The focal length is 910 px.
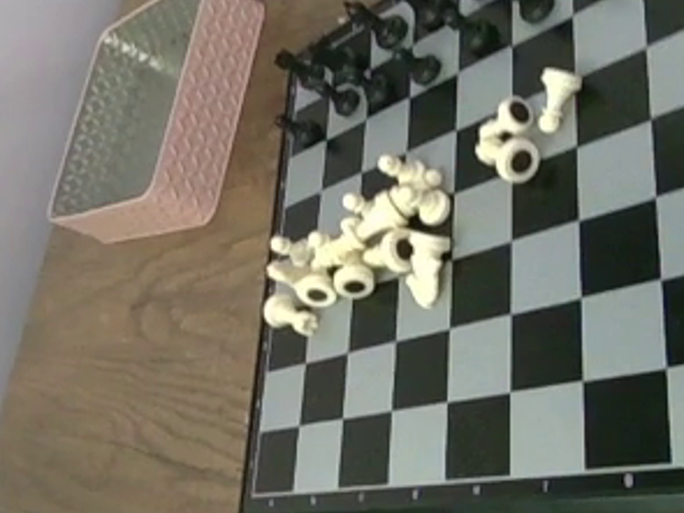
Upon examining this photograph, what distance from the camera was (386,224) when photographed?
42.1 cm

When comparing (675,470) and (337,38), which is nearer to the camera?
(675,470)

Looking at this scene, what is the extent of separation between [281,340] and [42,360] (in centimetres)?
35.6

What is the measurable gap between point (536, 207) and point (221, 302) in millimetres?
248

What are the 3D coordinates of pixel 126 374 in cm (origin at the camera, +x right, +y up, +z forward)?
(-15.3, -8.4, 63.0)

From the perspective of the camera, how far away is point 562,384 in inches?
13.32

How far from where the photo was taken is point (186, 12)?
68.1cm

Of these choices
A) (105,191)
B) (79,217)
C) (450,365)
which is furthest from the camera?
(105,191)

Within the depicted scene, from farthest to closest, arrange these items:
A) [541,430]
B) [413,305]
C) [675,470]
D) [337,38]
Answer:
[337,38], [413,305], [541,430], [675,470]

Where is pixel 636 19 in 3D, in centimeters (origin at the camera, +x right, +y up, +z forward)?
(11.6, 9.4, 36.8)

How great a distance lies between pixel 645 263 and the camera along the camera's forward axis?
329mm

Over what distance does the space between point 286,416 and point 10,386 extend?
1.410ft

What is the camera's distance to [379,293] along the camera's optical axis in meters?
0.43

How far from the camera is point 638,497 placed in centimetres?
30.2

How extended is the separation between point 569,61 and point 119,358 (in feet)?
1.29

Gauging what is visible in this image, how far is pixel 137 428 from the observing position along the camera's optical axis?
59.2 centimetres

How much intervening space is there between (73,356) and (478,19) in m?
0.43

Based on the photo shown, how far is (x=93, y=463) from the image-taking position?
625 millimetres

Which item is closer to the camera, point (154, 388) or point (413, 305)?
point (413, 305)

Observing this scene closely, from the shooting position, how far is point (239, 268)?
1.843 ft

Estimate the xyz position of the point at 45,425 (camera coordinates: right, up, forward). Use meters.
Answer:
(-0.238, -0.136, 0.706)

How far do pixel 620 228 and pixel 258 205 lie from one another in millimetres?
276

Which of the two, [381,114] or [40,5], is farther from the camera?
[40,5]
